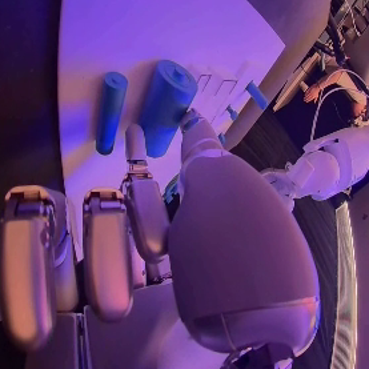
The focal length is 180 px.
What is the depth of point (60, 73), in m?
0.076
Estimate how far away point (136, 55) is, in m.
0.102
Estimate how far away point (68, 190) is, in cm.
14.4
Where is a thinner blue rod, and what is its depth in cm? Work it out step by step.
Position in the image: (111, 111)
Endpoints: (104, 155), (116, 72)
Apparent size = sqrt((116 - 104)^2 + (155 - 72)^2) = 84 px
Physical size ≈ 4.9 cm
Distance = focal length * physical size / apparent size = 180 * 4.9 / 84 = 10.5 cm
